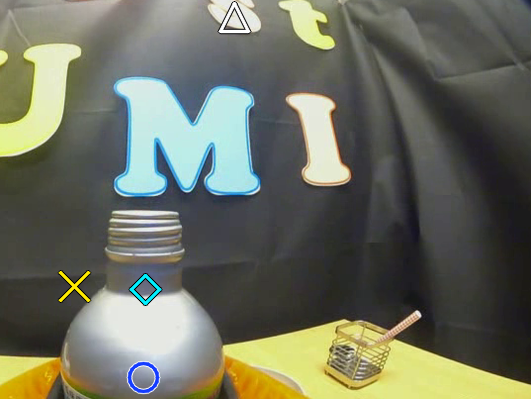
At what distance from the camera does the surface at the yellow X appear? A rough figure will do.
490 mm.

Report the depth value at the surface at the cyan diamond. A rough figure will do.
94 mm.

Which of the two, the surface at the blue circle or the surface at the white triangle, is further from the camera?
The surface at the white triangle.

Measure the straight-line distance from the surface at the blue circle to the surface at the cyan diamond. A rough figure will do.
33 mm.

